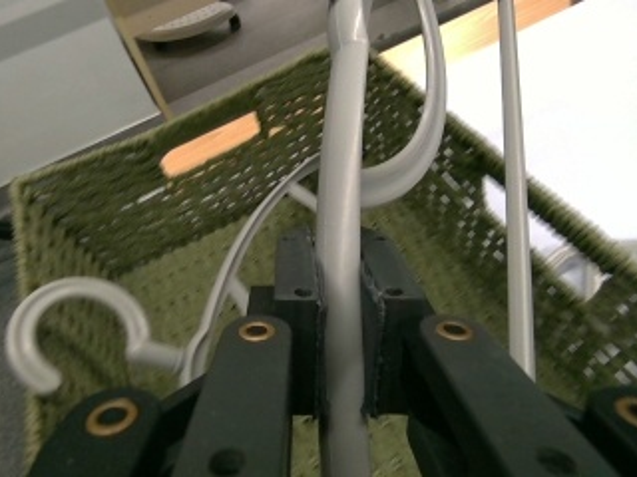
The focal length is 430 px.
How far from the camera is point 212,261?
13.74 inches

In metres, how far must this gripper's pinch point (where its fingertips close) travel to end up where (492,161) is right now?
0.16

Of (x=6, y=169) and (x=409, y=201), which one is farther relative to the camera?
(x=6, y=169)

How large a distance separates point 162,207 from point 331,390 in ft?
0.93

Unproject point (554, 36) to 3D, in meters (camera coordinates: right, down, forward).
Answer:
(0.250, -0.215, 0.475)

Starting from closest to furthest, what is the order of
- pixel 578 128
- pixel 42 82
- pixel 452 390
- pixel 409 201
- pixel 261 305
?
1. pixel 452 390
2. pixel 261 305
3. pixel 409 201
4. pixel 578 128
5. pixel 42 82

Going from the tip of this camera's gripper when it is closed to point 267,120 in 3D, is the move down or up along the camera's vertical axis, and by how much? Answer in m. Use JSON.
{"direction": "up", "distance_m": 0.098}

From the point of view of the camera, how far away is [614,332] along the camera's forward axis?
0.21 metres

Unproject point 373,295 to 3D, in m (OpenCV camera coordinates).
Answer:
(0.010, 0.011, 0.082)

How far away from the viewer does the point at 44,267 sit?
246 millimetres

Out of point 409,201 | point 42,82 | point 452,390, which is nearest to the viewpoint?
point 452,390

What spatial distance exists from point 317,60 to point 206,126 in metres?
0.09

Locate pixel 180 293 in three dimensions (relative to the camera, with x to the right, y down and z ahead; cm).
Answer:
(-11.0, 4.3, 33.6)

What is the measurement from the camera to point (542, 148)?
38.6cm

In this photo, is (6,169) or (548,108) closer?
(548,108)

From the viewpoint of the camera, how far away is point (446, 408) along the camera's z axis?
63mm

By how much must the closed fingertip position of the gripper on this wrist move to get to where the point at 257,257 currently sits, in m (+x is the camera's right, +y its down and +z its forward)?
(-0.050, 0.008, 0.231)

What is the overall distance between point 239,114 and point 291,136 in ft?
0.17

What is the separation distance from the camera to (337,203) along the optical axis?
0.09 meters

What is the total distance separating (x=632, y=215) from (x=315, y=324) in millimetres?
348

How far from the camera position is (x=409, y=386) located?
0.08 m

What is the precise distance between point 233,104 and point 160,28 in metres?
1.61

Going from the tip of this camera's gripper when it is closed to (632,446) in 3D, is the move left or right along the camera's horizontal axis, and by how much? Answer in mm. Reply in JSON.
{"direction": "right", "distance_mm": 37}

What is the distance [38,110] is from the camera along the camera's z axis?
1.17 metres

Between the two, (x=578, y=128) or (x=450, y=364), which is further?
(x=578, y=128)

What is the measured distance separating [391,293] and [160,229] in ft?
0.98

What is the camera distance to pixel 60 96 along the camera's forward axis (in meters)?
1.18
